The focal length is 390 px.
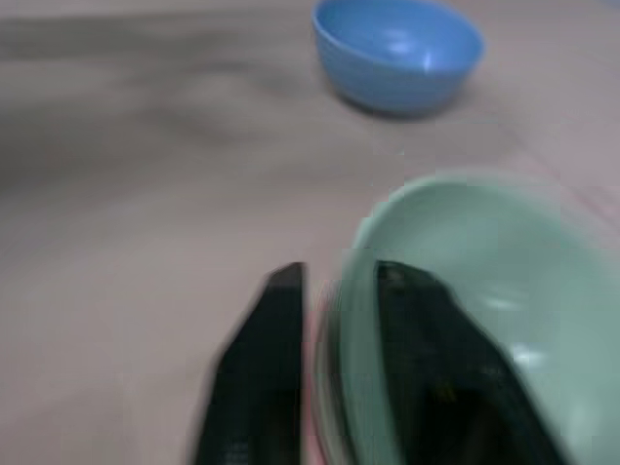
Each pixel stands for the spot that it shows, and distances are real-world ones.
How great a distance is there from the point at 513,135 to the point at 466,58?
0.242 ft

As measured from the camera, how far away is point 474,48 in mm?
300

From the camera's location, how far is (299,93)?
301 mm

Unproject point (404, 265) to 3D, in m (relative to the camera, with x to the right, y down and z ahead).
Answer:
(0.023, 0.008, 0.092)

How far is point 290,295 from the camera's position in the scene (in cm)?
7.8

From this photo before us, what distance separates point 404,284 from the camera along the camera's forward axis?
0.081 metres

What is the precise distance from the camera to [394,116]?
0.990 feet

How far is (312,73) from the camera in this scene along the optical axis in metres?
0.318

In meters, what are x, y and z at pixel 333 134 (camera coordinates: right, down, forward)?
(0.017, -0.071, 0.278)

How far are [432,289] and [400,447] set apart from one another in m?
0.030

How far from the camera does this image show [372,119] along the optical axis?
295 millimetres

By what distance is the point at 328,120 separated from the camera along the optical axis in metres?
0.287

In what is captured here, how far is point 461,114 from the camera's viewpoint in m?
0.318

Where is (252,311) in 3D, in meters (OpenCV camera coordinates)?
(-0.011, 0.015, 0.073)

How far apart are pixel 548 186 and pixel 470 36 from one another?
13.4cm
